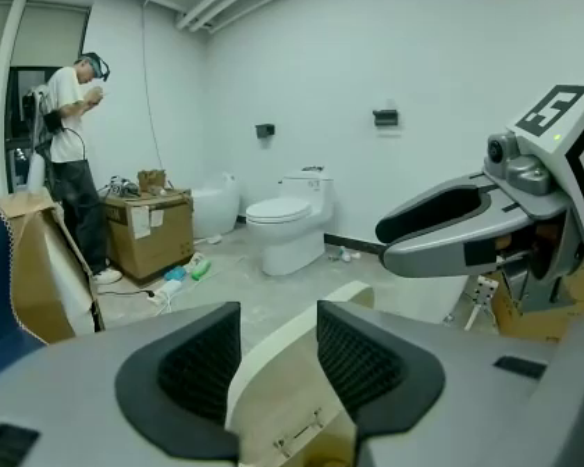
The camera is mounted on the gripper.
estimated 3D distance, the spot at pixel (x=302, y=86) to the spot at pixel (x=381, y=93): 2.4 ft.
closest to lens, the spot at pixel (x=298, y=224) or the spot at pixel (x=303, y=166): The spot at pixel (x=298, y=224).
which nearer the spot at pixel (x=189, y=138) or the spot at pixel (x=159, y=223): The spot at pixel (x=159, y=223).
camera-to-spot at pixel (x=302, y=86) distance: 5.5 ft.
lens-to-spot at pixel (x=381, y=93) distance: 4.5 ft.
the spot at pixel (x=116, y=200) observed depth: 3.4 ft.
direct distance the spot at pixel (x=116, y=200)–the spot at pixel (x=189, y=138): 5.5 ft.
